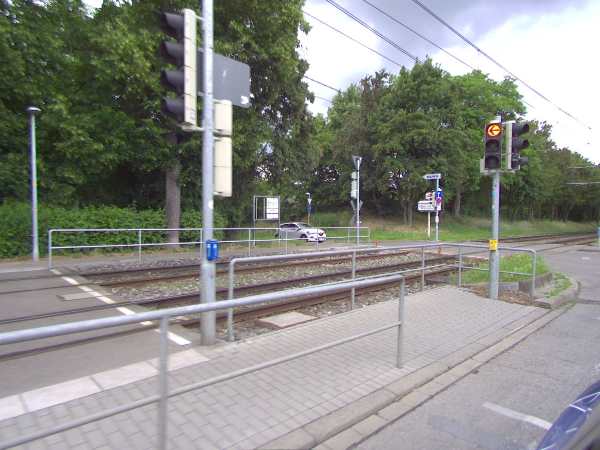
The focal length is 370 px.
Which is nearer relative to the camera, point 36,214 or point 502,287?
point 502,287

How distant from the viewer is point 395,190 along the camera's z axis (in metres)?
38.9

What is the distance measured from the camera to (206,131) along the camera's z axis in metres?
3.91

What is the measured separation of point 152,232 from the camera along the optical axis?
13258 mm

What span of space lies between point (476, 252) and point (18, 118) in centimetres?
1675

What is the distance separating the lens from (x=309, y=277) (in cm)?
897

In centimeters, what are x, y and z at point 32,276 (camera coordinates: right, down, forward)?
(-583, 109, 784)

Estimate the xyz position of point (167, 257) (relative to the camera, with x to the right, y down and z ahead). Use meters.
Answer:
(-4.14, 0.96, 11.46)

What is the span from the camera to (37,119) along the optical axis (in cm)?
1148

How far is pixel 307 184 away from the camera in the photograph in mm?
39184

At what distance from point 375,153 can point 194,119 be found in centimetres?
2930

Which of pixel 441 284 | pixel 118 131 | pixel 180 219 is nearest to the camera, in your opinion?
pixel 441 284

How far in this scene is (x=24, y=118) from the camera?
1024 cm

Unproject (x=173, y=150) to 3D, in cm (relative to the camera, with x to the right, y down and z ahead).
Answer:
(-461, -261, 1331)

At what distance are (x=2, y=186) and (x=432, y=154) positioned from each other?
98.3 ft

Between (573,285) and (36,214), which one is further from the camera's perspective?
(36,214)

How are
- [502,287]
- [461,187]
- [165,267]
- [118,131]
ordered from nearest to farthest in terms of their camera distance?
[502,287] → [165,267] → [118,131] → [461,187]

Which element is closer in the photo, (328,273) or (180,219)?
(328,273)

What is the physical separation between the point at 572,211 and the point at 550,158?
141 ft

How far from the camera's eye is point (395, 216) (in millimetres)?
37905

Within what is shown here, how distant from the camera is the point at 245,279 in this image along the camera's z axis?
28.9 feet

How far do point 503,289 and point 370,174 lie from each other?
96.2ft

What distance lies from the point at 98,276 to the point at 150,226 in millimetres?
4545
